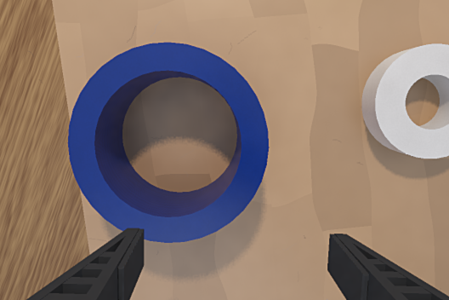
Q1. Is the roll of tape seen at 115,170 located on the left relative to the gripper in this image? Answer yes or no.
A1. yes

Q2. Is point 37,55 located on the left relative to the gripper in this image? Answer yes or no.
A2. yes

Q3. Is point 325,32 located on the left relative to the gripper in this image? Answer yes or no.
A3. no

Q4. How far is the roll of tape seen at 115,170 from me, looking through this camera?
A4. 19.1 cm

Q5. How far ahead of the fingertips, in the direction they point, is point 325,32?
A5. 8.8 cm

